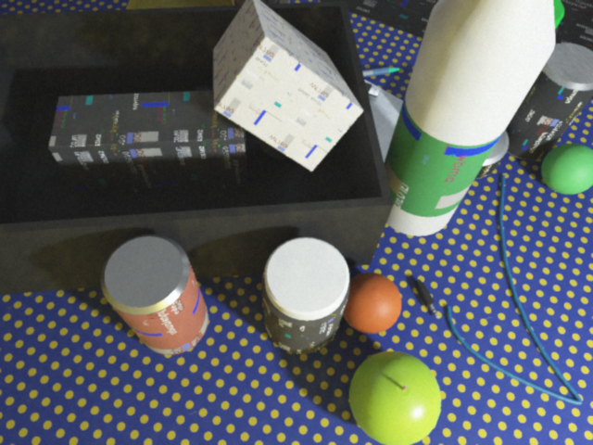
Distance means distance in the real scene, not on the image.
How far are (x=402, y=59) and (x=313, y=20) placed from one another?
0.174 metres

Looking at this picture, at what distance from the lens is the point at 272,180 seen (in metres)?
0.553

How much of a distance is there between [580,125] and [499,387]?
35.9cm

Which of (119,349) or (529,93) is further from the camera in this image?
(529,93)

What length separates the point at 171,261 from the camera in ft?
1.214

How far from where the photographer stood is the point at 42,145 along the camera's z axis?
1.859ft

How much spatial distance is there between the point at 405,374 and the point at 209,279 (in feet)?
0.702

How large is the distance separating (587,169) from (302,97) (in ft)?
1.088

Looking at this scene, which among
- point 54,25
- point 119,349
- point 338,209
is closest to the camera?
point 338,209

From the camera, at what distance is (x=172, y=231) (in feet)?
1.328

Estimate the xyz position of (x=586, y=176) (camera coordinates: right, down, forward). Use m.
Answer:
(0.307, -0.049, 0.517)

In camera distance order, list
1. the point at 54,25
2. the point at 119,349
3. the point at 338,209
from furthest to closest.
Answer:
the point at 54,25 → the point at 119,349 → the point at 338,209

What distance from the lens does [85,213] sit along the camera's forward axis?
524 mm

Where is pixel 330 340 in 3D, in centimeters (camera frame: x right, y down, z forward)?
(3.2, 11.1, 45.9)

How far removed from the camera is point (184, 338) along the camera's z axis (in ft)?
1.403

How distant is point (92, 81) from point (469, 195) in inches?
18.17

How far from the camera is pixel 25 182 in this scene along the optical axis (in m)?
0.541

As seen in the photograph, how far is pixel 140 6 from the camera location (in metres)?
0.639

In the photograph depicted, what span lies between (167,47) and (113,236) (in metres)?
0.255

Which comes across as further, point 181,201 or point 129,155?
point 181,201

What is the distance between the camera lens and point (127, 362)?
452 millimetres

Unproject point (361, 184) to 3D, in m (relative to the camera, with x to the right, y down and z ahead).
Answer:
(0.065, -0.038, 0.483)
